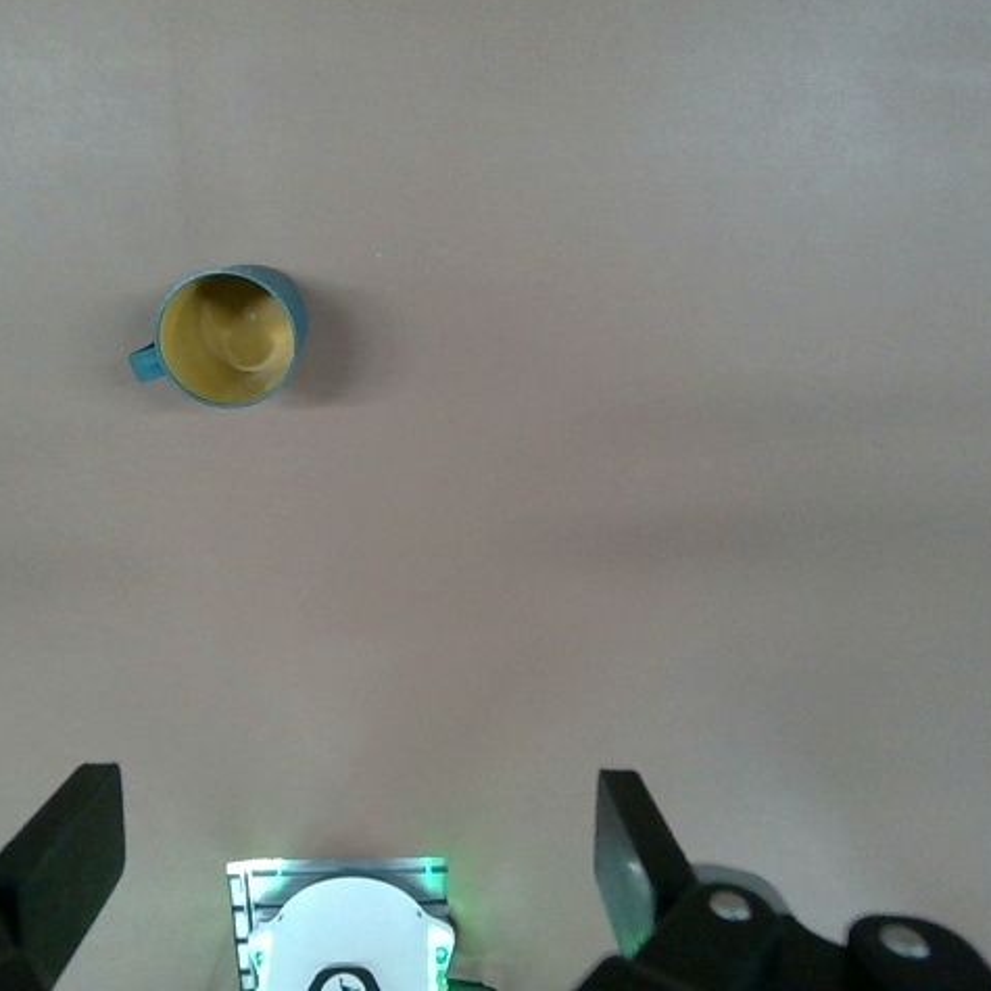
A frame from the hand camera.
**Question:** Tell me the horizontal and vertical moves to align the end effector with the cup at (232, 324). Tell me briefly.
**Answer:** About 0.115 m to the left and 0.130 m up.

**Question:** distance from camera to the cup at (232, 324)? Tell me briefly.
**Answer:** 0.560 m or so.

